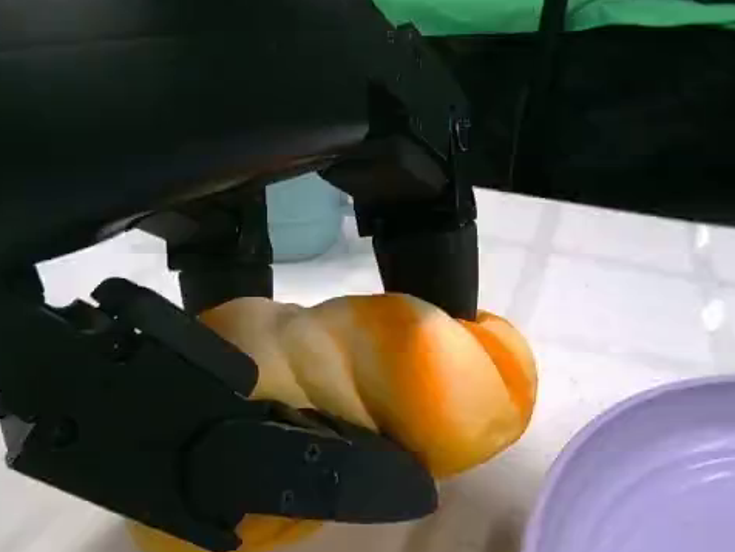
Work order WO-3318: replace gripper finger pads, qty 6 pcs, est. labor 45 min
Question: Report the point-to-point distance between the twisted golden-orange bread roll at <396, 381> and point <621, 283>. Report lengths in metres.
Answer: 0.239

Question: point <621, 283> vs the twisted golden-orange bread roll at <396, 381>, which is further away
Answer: point <621, 283>

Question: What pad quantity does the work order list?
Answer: It lists 6 pcs.

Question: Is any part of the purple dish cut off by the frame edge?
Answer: Yes, its right side runs out of the frame.

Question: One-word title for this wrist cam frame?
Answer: Grasp

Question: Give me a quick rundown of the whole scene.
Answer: A black robotic gripper is at a twisted, golden-orange item that looks like a bread roll, over a glossy white surface. A light purple dish is at the lower right and a pale blue container sits behind the gripper. The background is mostly black, with a strip of green material at the top.

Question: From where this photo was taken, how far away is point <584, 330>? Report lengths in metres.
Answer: 0.281

